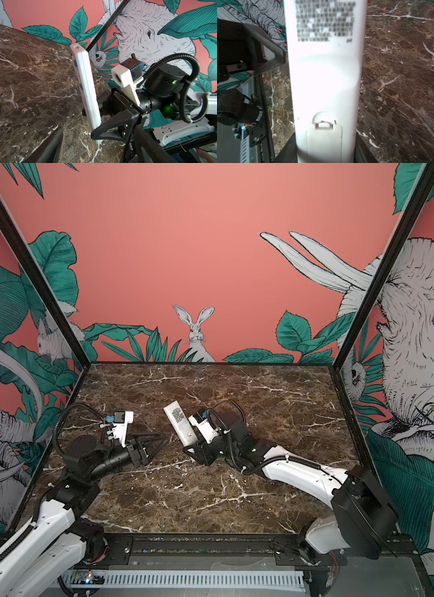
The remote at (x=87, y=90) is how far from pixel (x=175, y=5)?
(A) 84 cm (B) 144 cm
(A)
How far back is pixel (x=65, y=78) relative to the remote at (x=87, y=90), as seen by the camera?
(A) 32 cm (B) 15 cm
(A)
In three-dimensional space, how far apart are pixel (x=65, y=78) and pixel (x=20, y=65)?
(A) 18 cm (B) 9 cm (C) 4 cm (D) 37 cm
(A)
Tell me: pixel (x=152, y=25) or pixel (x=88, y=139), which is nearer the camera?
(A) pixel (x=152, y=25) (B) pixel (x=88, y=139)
(B)
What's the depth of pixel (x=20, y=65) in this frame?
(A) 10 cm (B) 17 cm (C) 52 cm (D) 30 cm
(D)
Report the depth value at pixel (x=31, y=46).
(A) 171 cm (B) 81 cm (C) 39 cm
(C)
